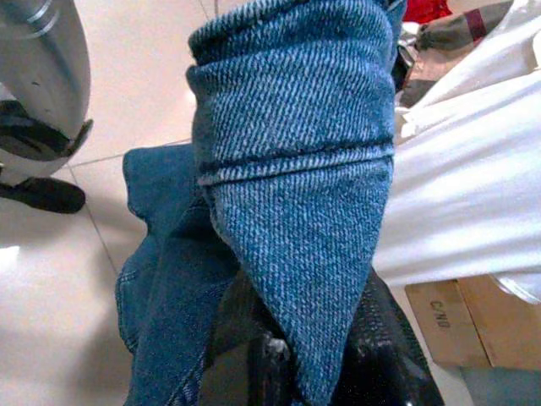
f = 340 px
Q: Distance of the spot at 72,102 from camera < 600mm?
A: Yes
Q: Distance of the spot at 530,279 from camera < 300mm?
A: No
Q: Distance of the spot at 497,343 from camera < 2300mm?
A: Yes
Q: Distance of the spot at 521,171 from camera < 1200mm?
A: Yes
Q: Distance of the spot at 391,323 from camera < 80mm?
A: Yes
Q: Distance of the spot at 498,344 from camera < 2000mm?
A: Yes
